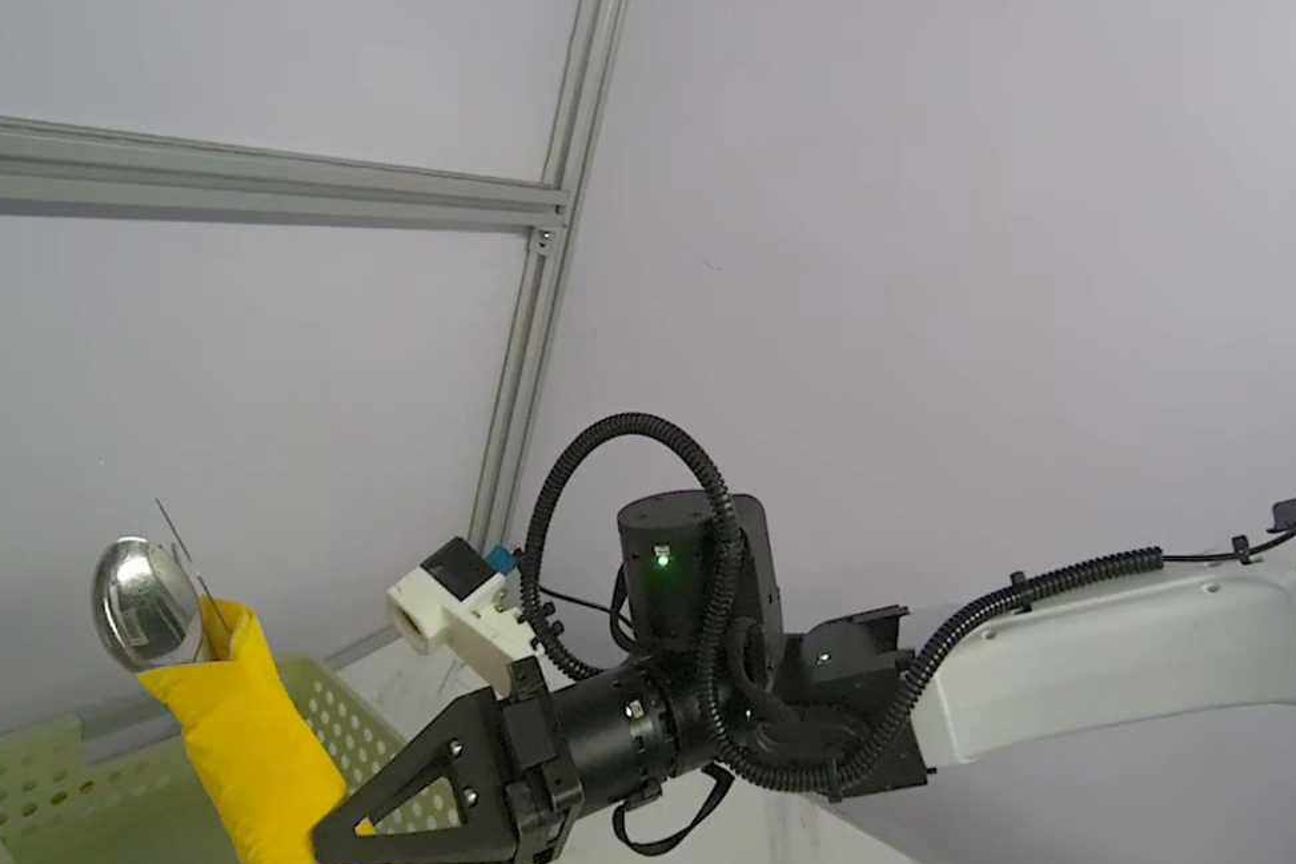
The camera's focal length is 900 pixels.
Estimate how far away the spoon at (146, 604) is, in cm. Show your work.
Actual span ~ 5.5 cm
Opposite edges: (138, 537), (154, 670)
Span in pixels = sqrt((154 - 138)**2 + (670 - 537)**2) = 134 px
Distance = focal length * actual span / span in pixels = 900 * 5.5 / 134 = 36.9 cm
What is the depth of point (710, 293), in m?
0.822
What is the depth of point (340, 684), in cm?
62.6
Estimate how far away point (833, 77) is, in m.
0.743
